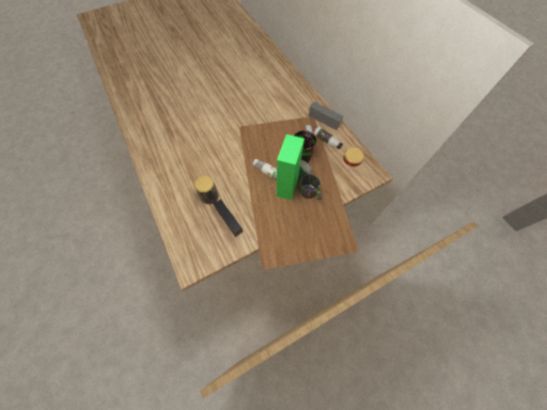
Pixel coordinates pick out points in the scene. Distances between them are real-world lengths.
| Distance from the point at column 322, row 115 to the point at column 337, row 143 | 16.6 cm |
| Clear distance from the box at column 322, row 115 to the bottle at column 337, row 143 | 5.3 cm |
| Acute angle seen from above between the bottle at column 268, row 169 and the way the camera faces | 55 deg |
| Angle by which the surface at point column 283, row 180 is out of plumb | 0 deg |
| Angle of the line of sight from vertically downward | 26 deg |
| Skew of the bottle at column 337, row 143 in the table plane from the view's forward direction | 48 deg |
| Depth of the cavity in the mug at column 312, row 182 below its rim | 6.9 cm |
